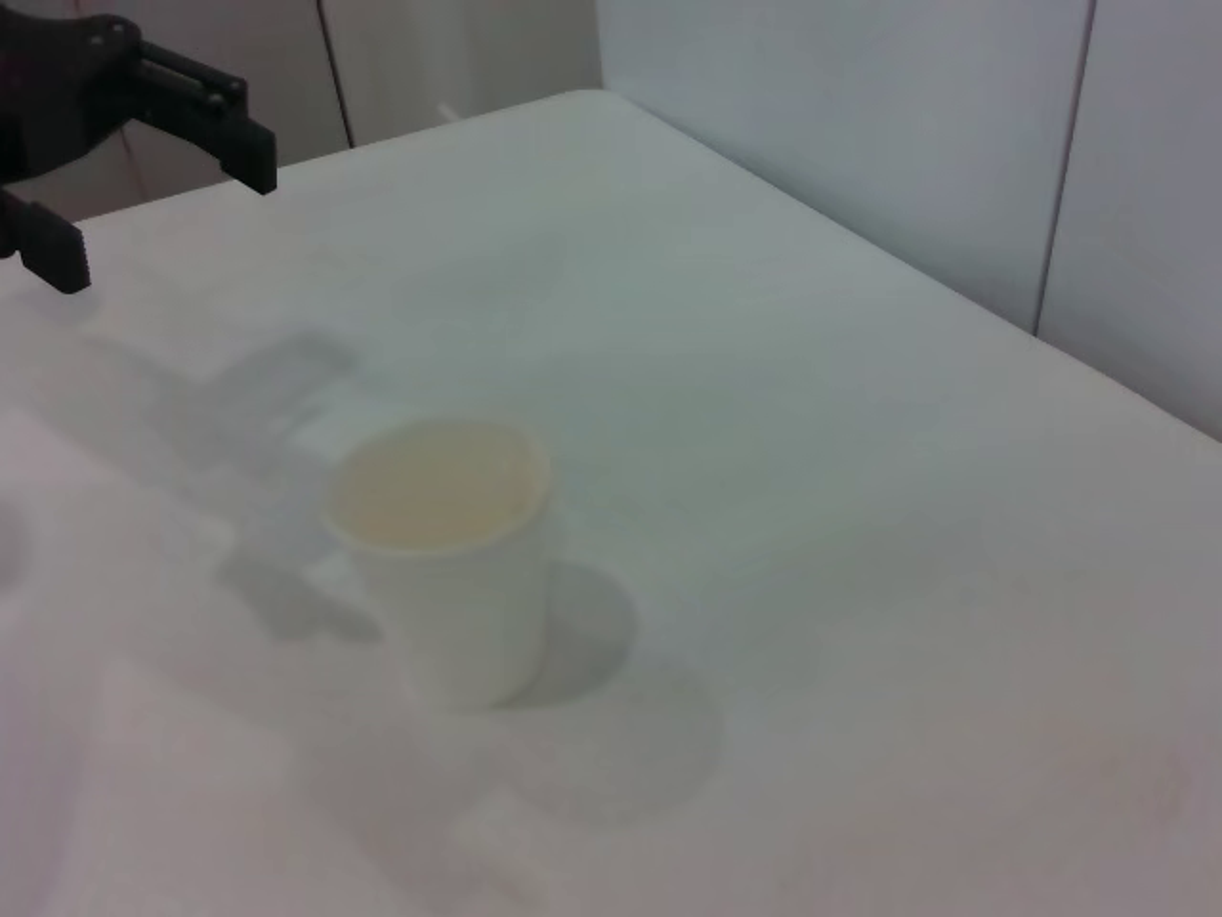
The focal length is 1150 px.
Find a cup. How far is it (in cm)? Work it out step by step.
Location: (440, 505)
Edge pixels: (433, 705), (441, 418)
Size in the image = sqrt((441 - 433)^2 + (705 - 418)^2) = 287 px
Real size ≈ 10.1 cm
Distance = focal length * real size / size in the image = 1150 * 10.1 / 287 = 40.5 cm
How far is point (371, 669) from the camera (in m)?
0.43
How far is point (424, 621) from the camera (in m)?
0.37
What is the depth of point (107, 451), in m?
0.54
